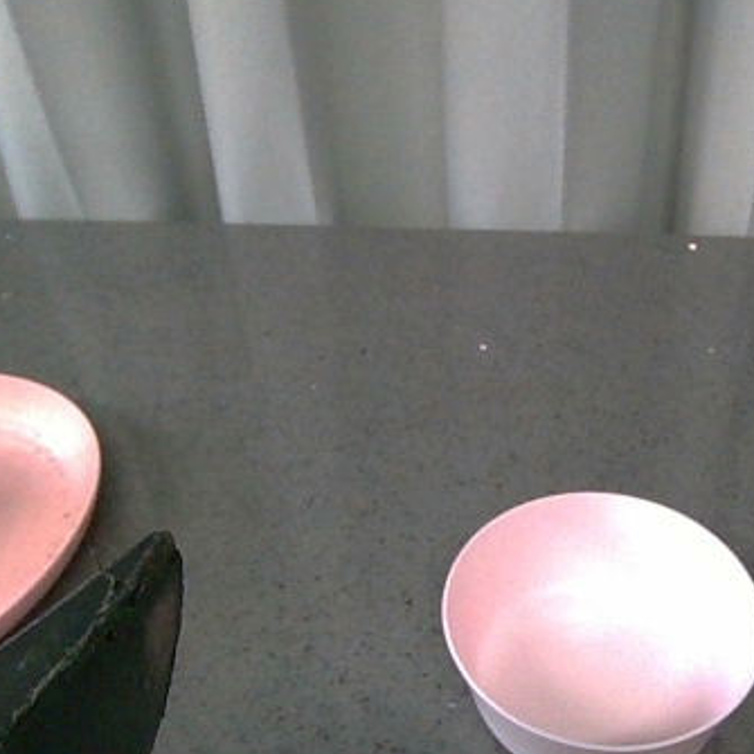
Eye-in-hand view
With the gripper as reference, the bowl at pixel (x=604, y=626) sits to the right.
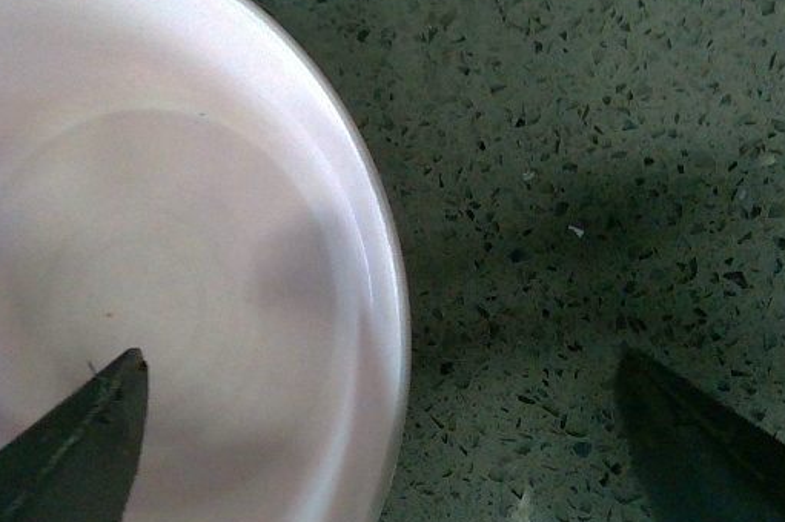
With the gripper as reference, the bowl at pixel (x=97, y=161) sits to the left.
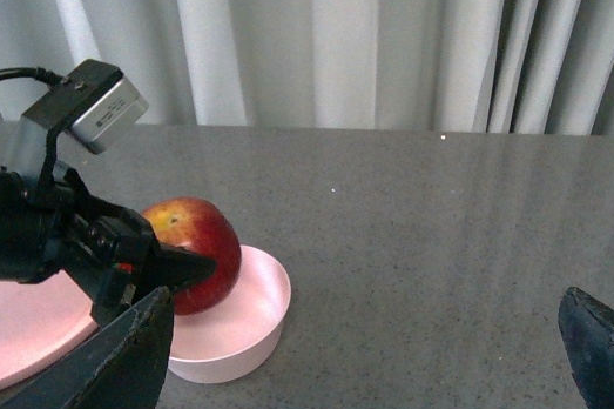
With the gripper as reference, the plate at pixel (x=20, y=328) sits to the left.
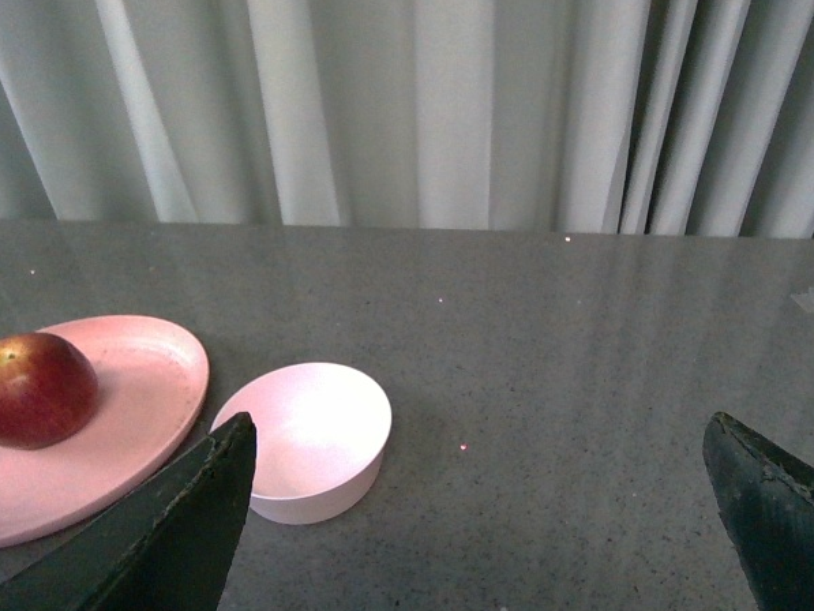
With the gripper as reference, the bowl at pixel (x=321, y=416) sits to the left.
